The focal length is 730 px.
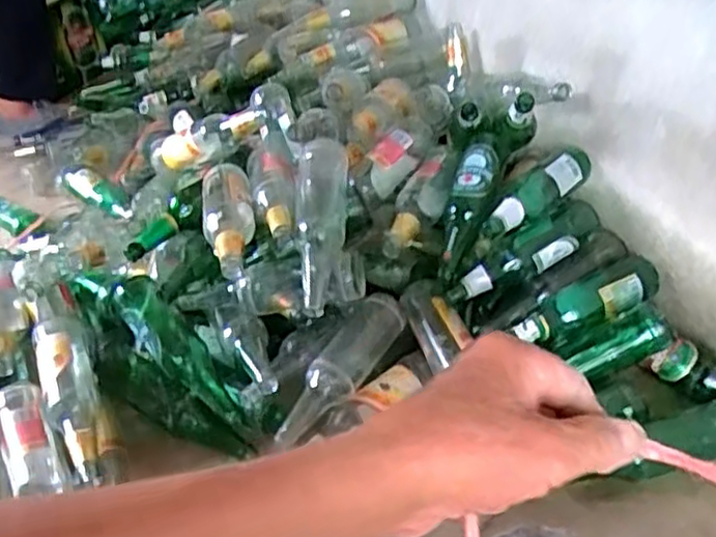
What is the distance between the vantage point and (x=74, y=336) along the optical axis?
1056mm

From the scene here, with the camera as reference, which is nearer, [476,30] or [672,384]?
[672,384]

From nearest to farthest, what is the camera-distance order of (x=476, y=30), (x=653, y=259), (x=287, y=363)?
(x=287, y=363), (x=653, y=259), (x=476, y=30)

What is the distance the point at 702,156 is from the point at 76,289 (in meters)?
0.961

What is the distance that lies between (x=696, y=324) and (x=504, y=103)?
464 millimetres

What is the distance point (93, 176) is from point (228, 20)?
1.776ft

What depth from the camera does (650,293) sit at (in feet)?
3.598

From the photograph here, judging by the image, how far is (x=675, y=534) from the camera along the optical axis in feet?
2.977

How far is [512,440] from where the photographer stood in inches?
11.83

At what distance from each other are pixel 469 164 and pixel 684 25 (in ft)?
1.156

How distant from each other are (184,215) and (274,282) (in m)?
0.199

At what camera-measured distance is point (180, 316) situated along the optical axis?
109.3cm

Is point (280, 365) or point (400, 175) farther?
point (400, 175)

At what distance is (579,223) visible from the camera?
3.885 feet

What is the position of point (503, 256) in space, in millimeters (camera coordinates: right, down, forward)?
(217, -18, 1099)

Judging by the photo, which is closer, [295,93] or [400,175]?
[400,175]

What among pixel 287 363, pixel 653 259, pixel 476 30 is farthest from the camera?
pixel 476 30

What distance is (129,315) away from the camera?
1.058m

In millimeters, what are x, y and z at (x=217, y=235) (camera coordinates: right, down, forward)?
(-190, -44, 978)

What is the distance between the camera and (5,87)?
2.552 meters

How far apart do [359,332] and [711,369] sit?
48.7 cm

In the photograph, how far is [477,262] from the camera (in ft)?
3.647

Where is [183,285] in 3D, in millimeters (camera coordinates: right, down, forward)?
(-266, 26, 1106)
